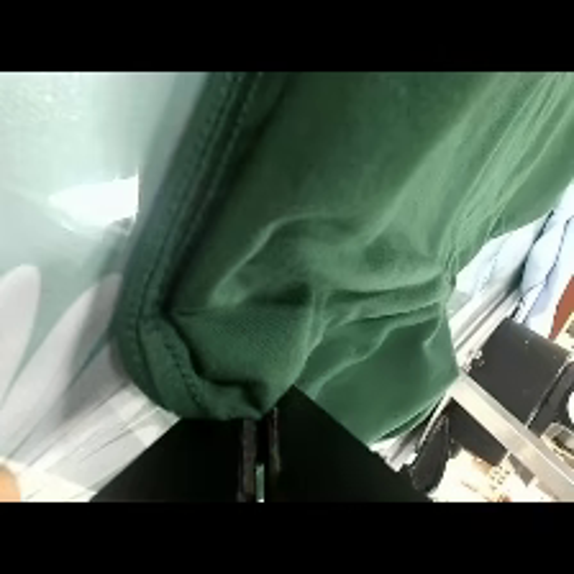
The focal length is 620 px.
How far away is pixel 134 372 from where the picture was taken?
132mm

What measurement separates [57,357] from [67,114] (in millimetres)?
50

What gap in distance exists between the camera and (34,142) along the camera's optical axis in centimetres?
8.9

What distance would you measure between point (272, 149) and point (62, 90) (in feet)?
0.151

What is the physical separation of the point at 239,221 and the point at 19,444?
0.209 feet

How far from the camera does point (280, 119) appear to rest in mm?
122

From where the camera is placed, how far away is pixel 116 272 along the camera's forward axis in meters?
0.119

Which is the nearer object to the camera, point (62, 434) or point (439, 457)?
point (62, 434)

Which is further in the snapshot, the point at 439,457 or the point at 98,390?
the point at 439,457

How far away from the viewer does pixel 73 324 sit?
11.7cm

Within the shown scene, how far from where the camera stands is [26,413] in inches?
4.83

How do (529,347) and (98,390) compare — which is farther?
(529,347)

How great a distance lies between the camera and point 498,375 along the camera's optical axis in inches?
23.10

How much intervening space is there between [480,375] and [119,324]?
0.527 metres

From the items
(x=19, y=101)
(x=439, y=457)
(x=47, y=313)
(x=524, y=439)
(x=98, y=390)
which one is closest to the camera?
(x=19, y=101)

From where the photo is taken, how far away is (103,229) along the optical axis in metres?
0.110

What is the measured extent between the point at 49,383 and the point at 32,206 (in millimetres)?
42

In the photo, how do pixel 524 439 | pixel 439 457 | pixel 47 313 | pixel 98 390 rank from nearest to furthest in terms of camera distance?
pixel 47 313, pixel 98 390, pixel 524 439, pixel 439 457

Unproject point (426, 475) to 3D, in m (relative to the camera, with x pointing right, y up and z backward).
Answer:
(0.159, -0.178, -0.614)

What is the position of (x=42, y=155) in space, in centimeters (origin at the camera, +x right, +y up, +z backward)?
(-3.3, 2.1, -9.1)

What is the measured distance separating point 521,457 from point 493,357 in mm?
130

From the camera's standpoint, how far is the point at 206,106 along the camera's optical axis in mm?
113

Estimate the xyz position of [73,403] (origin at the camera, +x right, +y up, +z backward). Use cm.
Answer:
(-4.2, -2.3, -13.1)
